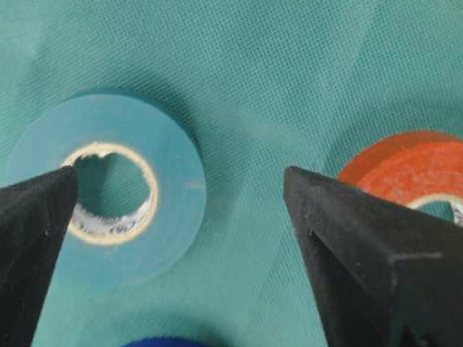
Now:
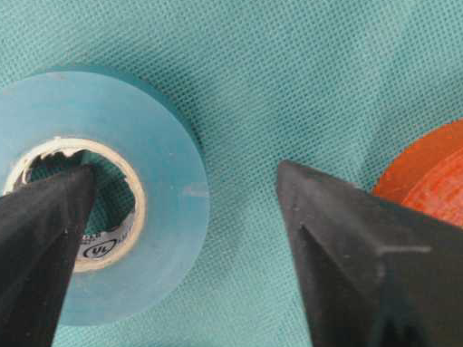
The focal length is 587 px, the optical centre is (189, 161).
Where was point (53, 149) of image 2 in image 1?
[90, 152]
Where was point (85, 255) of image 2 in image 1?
[110, 232]
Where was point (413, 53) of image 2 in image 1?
[360, 84]
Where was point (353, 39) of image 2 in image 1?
[315, 73]
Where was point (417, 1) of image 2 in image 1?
[362, 45]
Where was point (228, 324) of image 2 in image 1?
[219, 290]
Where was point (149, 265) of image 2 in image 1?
[160, 240]
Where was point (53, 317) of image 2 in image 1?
moved
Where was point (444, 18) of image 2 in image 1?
[383, 58]
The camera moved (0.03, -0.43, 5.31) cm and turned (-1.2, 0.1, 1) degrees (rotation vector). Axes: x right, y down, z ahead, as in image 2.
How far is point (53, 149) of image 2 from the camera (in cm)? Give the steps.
Match in image 1: (90, 152)
Lens distortion: small
With the camera's turn undone = (90, 152) rotated by (1.2, -0.1, -1) degrees = (89, 141)
Parallax in x = 89 - 53 = 36 px
Pixels from centre = 89 - 189 = -100 px
Depth = (focal length * move right - pixels from centre * move ahead) / parallax = (587 * 0.03 - (-100) * 5.31) / 36 = (17.61 - (-531)) / 36 = 548.61 / 36 = 15.2 cm
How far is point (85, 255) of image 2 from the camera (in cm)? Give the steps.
Match in image 1: (110, 232)
Lens distortion: small
With the camera's turn undone = (110, 232) rotated by (1.2, -0.1, -1) degrees = (110, 221)
Parallax in y = 221 - 255 = -34 px
Pixels from centre = 221 - 161 = 60 px
Depth = (focal length * move down - pixels from centre * move ahead) / parallax = (587 * (-0.43) - 60 * 5.31) / (-34) = (-252.41 - 318.6) / (-34) = -571.01 / (-34) = 16.8 cm
